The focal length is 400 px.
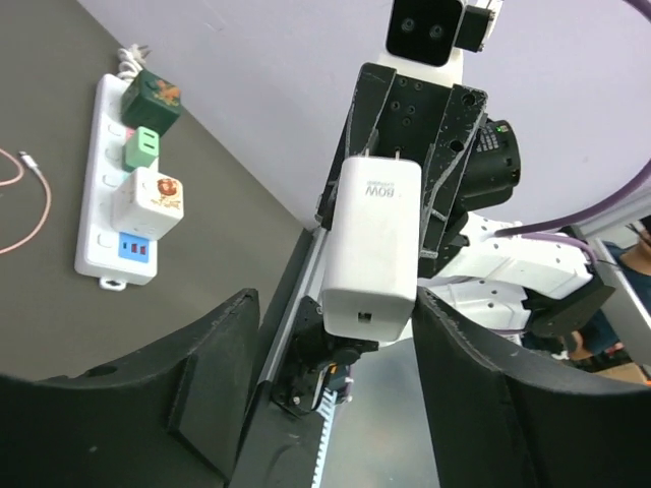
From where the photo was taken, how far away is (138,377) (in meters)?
0.066

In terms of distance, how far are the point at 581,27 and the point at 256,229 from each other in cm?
56.8

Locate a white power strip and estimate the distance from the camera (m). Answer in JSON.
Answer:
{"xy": [105, 208], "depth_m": 0.441}

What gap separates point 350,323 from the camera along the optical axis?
0.499 ft

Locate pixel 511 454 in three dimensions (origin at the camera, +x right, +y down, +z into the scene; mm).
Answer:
(29, 34, 64)

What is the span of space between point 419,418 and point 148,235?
23.45 inches

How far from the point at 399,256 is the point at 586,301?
0.417 m

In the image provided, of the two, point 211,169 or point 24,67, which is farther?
point 211,169

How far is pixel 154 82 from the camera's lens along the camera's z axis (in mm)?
514

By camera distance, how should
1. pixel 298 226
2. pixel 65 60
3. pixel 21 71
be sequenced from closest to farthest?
pixel 21 71 < pixel 65 60 < pixel 298 226

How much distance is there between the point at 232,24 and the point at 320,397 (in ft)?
1.968

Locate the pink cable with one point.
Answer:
[48,194]

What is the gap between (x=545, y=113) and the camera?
0.630 m

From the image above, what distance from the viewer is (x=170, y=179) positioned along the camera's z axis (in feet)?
1.493

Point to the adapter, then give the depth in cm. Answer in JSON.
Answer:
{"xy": [371, 249], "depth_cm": 13.5}

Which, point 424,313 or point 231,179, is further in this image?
point 231,179

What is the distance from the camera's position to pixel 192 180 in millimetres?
610

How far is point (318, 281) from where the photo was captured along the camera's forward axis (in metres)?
0.725

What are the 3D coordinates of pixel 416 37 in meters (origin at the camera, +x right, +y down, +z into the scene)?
(0.053, -0.129, 0.244)

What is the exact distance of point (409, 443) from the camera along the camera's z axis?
0.699m
